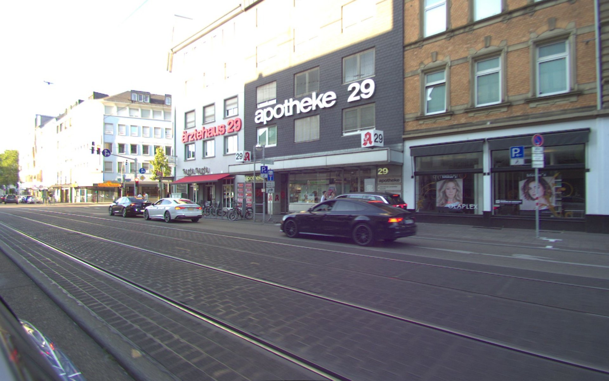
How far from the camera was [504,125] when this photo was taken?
13.4 m

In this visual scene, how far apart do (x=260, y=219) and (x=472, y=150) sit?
12283 millimetres

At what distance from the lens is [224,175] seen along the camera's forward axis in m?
26.2

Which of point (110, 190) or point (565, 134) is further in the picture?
point (110, 190)

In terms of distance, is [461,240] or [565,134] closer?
[461,240]

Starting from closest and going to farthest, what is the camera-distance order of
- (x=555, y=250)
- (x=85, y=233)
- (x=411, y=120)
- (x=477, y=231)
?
1. (x=555, y=250)
2. (x=85, y=233)
3. (x=477, y=231)
4. (x=411, y=120)

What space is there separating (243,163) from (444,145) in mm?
15404

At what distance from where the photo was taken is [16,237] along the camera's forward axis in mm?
10978

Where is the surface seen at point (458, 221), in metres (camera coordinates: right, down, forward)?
(7.36, 1.45, 14.69)

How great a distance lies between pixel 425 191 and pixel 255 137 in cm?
1283

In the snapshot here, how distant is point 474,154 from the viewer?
14940 millimetres

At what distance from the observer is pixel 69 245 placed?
8852 mm

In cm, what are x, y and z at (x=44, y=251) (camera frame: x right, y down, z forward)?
(-638, 152, 792)

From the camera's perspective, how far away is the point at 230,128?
26.3m

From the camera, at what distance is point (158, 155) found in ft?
166

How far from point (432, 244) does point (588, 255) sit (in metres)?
3.75

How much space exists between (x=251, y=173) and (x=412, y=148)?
11.1m

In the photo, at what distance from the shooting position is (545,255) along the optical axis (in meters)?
8.03

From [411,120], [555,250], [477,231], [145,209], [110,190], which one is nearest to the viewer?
[555,250]

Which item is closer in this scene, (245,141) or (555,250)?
(555,250)

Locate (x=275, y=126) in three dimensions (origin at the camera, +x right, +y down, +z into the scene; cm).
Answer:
(-172, -440, 2287)

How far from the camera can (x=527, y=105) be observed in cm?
1301

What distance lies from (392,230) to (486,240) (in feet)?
14.5
